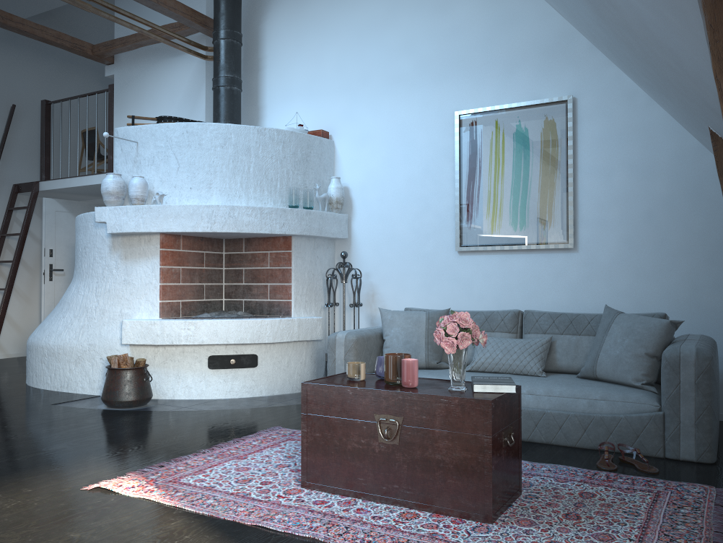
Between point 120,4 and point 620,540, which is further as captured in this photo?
point 120,4

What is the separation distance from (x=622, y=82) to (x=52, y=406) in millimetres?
5014

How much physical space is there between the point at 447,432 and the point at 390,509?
1.37 feet

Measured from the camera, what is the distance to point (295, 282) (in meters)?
5.63

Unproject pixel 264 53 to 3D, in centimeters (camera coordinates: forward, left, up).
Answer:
(650, 99, 222)

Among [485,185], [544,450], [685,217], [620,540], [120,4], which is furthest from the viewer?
[120,4]

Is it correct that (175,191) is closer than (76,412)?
No

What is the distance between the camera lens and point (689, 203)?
180 inches

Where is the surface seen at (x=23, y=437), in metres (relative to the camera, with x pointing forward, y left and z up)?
(3.96, 2.09, -1.03)

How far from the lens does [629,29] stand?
3324mm

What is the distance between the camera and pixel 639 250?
4739 mm

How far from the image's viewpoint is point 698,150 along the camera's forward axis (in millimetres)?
4559

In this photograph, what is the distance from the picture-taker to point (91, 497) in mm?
2850

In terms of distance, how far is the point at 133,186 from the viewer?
17.1 ft

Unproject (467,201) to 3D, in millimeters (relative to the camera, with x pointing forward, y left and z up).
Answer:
(5372, -887, 591)

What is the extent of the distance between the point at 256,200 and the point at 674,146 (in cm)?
329

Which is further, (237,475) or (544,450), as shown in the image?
(544,450)

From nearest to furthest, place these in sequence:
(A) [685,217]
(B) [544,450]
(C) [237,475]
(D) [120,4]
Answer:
(C) [237,475] < (B) [544,450] < (A) [685,217] < (D) [120,4]

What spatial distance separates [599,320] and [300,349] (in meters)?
2.55

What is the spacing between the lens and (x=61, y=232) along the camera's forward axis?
320 inches

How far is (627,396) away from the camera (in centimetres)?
364

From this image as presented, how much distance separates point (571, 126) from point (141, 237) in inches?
142

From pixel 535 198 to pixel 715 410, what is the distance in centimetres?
220
